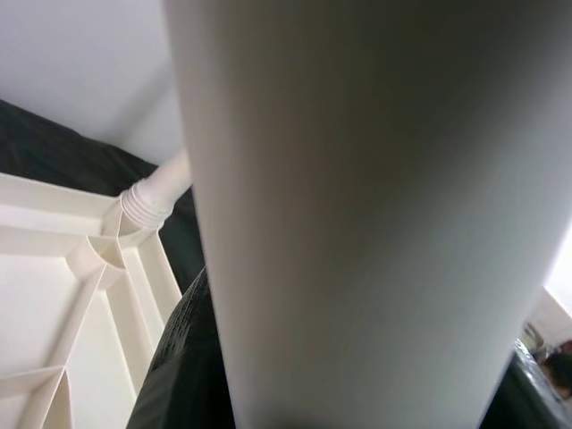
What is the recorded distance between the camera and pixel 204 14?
46 mm

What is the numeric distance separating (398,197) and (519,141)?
0.016m

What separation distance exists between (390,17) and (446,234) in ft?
0.089

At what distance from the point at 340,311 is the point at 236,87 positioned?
3.4cm

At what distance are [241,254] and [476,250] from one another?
0.109 ft

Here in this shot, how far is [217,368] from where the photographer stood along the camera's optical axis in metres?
0.064

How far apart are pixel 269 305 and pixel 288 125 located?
27 mm

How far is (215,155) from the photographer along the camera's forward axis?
53 millimetres

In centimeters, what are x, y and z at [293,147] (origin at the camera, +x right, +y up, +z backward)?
(0.0, 0.8, -4.6)

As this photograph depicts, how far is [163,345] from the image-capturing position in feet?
0.215

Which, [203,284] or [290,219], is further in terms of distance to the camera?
[203,284]

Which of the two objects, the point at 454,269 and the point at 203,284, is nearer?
the point at 454,269

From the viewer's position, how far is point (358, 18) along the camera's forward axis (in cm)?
4.0

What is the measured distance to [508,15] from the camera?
0.039m

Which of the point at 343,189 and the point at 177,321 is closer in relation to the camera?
the point at 343,189

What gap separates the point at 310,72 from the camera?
4.3 centimetres

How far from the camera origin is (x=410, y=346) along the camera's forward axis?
0.179 ft

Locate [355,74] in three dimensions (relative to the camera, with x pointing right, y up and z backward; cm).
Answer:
(0.7, 1.6, -4.2)

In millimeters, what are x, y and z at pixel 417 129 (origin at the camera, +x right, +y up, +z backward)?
(15, 10, -42)

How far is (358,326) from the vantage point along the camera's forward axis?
2.06 inches
